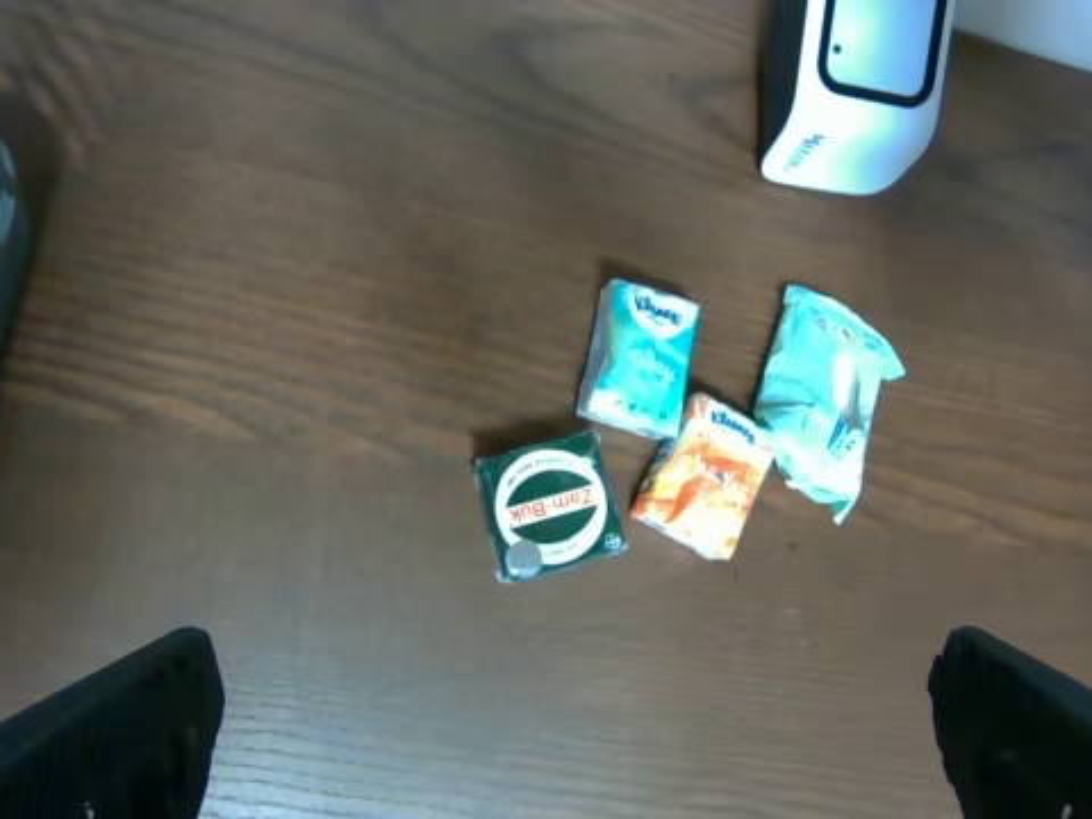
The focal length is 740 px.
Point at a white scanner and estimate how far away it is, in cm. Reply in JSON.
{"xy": [854, 48], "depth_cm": 40.0}
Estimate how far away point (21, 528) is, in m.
0.332
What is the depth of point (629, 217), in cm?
42.9
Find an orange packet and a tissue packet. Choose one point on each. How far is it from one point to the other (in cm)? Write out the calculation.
Orange packet: pixel (708, 469), depth ≈ 37.6 cm
Tissue packet: pixel (829, 365), depth ≈ 39.9 cm
Offset in the image plane ≈ 8.9 cm
Depth offset = 39.9 − 37.6 = 2.3 cm
Total distance = √(offset in the image plane² + depth offset²) = √(8.9² + 2.3²) = 9.2 cm
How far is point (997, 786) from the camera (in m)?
0.077
